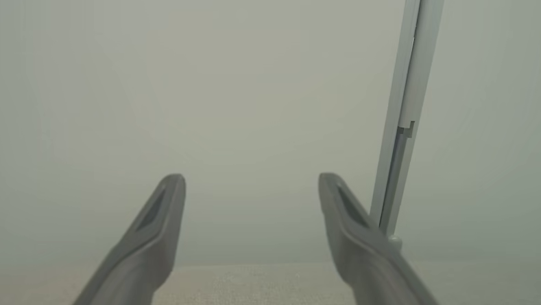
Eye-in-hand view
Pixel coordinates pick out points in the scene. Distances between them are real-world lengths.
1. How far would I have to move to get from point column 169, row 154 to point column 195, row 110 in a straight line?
~9.7 centimetres
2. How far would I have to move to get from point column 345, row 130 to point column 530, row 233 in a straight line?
~55.3 centimetres
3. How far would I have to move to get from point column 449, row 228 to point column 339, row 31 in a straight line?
~51.1 centimetres
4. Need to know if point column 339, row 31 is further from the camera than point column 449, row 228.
No
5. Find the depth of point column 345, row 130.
~66.6 centimetres
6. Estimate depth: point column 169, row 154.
~61.8 centimetres
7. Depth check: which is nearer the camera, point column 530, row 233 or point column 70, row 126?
Point column 70, row 126
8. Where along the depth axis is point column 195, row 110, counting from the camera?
~60.5 centimetres
